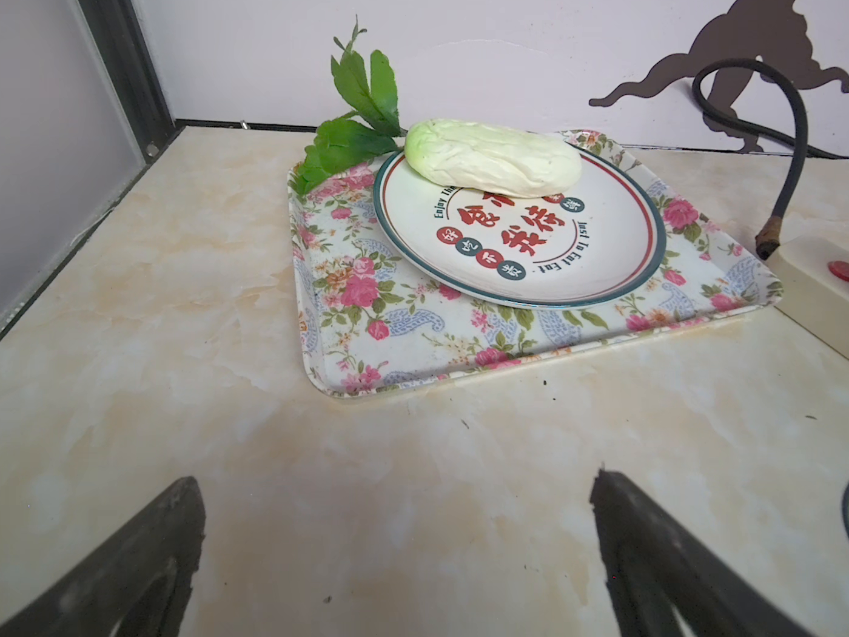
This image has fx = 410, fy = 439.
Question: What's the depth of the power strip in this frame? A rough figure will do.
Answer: 0.24 metres

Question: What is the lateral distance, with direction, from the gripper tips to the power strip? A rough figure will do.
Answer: right by 0.26 metres

